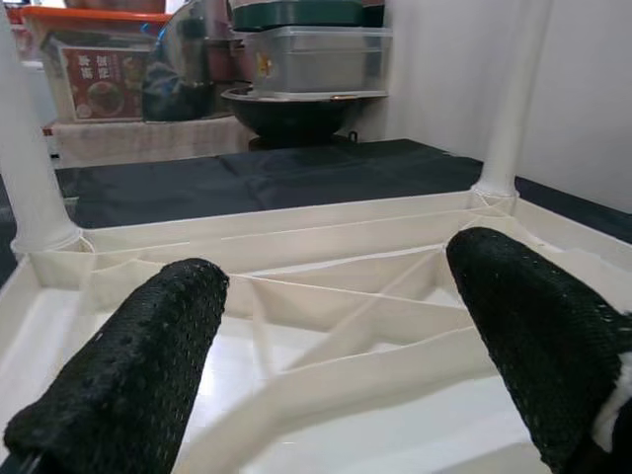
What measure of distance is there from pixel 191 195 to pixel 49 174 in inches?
8.99

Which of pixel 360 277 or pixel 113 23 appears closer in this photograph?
pixel 360 277

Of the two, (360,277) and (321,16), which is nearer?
(360,277)

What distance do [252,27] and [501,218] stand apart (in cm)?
73.9

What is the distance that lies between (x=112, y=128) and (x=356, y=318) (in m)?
1.052

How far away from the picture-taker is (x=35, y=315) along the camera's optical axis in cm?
27.6

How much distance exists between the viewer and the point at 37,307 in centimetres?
28.5

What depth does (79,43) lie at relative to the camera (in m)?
1.006

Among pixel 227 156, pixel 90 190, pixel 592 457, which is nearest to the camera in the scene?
pixel 592 457

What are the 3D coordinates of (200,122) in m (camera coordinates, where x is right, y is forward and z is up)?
(-0.339, 1.141, 0.316)

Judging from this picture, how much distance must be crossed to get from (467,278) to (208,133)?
1.159 m

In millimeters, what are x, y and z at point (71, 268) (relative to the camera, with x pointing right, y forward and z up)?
(-192, 308, -26)

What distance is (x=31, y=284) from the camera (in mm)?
296

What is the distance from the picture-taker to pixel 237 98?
3.052 feet

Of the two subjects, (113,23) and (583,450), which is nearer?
(583,450)

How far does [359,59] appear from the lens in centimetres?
92.8

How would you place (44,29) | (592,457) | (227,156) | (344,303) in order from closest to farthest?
(592,457) → (344,303) → (227,156) → (44,29)

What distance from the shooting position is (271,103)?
897mm

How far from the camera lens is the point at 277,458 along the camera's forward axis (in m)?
0.177

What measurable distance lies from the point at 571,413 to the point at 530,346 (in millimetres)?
12

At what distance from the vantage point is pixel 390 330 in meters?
0.254

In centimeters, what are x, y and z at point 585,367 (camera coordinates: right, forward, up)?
(4.0, 6.1, -2.0)

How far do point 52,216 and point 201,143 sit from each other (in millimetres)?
882
